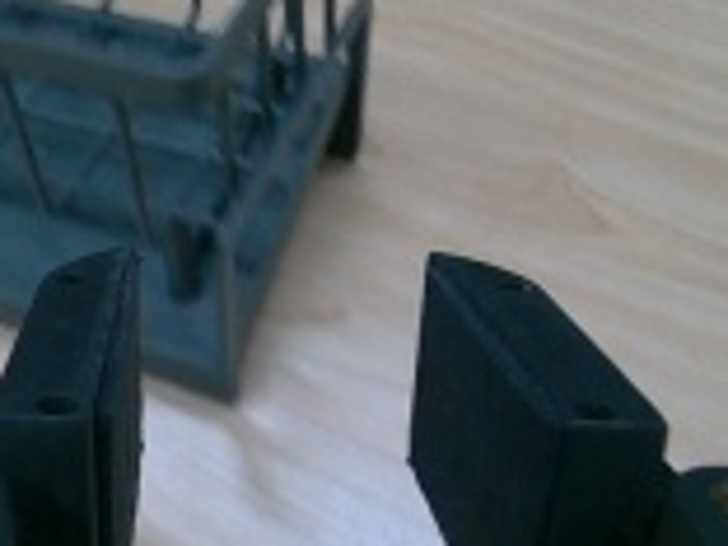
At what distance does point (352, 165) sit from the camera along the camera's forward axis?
0.30m

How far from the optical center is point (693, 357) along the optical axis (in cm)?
26.5

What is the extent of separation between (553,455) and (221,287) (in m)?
0.17

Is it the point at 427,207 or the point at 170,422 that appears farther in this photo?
the point at 427,207

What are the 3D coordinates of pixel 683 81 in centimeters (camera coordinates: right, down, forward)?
(9.5, -5.8, 33.0)

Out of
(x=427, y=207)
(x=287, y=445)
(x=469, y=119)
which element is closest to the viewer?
(x=287, y=445)

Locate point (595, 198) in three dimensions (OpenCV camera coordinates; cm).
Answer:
(6.3, -2.1, 29.8)

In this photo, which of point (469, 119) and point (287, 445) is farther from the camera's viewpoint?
point (469, 119)

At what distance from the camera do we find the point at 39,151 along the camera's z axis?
270 millimetres

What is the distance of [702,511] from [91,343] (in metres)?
0.05

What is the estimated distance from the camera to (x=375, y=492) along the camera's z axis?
0.778 feet

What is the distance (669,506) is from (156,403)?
0.19m

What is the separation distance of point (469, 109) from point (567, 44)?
44mm

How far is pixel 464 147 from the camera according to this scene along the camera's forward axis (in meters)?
0.31

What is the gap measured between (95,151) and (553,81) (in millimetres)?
145

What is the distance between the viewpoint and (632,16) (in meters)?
0.35

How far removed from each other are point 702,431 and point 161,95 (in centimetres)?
14.8

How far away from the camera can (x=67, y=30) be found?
0.982 feet

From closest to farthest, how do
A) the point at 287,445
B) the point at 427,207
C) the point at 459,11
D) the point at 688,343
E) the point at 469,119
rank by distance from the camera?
the point at 287,445 → the point at 688,343 → the point at 427,207 → the point at 469,119 → the point at 459,11

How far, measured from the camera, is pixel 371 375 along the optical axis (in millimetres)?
258

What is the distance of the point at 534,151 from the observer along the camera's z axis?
12.18 inches

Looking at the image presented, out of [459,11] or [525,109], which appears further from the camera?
[459,11]

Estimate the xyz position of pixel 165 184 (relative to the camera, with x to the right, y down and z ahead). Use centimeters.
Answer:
(-5.2, -2.3, 26.3)
